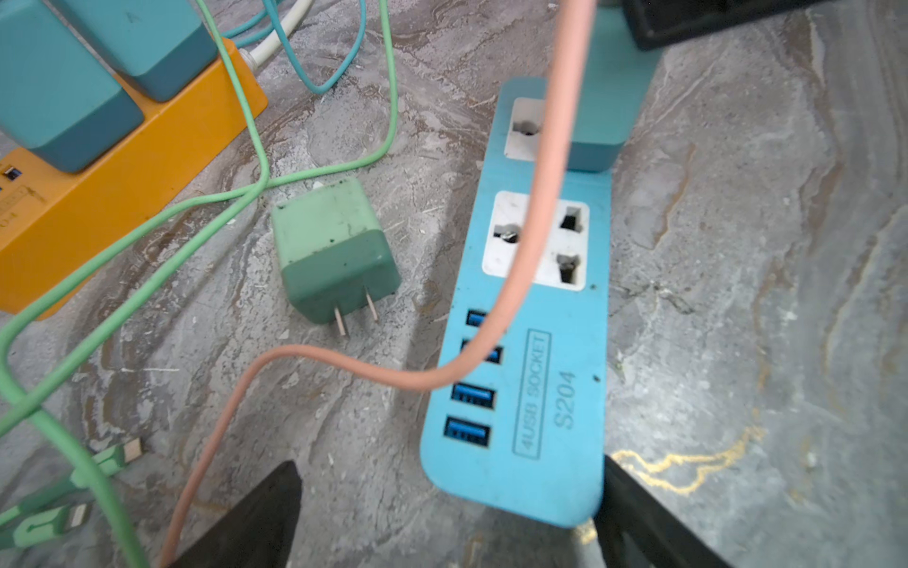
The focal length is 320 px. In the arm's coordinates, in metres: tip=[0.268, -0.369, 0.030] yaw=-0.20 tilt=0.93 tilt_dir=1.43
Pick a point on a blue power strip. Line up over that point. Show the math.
Blue power strip: pixel (529, 393)
Going straight down, the gripper lands at: (446, 470)
Error right in the picture ≈ 0.025 m
Error up in the picture ≈ 0.018 m
Picture right, in the arm's axes = (cos(yaw), sin(yaw)) = (cos(-0.20), sin(-0.20)) = (0.980, -0.199)
Picture up, in the arm's axes = (-sin(yaw), cos(yaw)) = (0.199, 0.980)
Move = error right * picture right + error up * picture up = 0.025 * (0.980, -0.199) + 0.018 * (0.199, 0.980) = (0.028, 0.013) m
Target = tip + move = (0.268, -0.369) + (0.028, 0.013) = (0.296, -0.356) m
Length of the move = sqrt(0.028^2 + 0.013^2) = 0.031 m
Lined up before moving (within 0.02 m)? 0.031 >= 0.02, so no
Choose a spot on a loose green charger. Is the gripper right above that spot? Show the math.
Loose green charger: pixel (334, 251)
Going straight down, the gripper lands at: (446, 470)
Error right in the picture ≈ -0.039 m
Error up in the picture ≈ 0.066 m
Picture right, in the arm's axes = (cos(yaw), sin(yaw)) = (cos(-0.20), sin(-0.20)) = (0.980, -0.199)
Picture up, in the arm's axes = (-sin(yaw), cos(yaw)) = (0.199, 0.980)
Move = error right * picture right + error up * picture up = -0.039 * (0.980, -0.199) + 0.066 * (0.199, 0.980) = (-0.025, 0.072) m
Target = tip + move = (0.268, -0.369) + (-0.025, 0.072) = (0.243, -0.297) m
Length of the move = sqrt((-0.025)^2 + 0.072^2) = 0.076 m
Lined up (within 0.02 m)? 0.076 >= 0.02, so no
